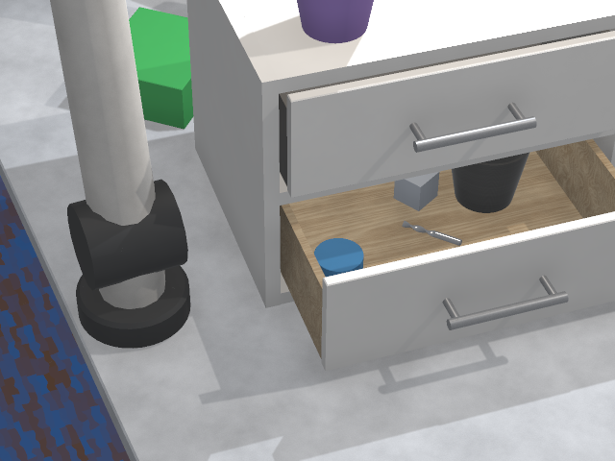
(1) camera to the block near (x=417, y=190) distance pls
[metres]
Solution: 1.60 m.
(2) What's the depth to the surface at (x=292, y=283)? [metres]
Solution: 1.51 m.
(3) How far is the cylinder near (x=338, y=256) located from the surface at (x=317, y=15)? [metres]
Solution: 0.27 m.
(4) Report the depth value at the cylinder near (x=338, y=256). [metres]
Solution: 1.53 m.
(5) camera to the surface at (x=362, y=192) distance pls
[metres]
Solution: 1.64 m.
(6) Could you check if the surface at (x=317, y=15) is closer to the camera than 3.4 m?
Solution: Yes.
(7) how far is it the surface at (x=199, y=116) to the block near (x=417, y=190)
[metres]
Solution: 0.26 m.
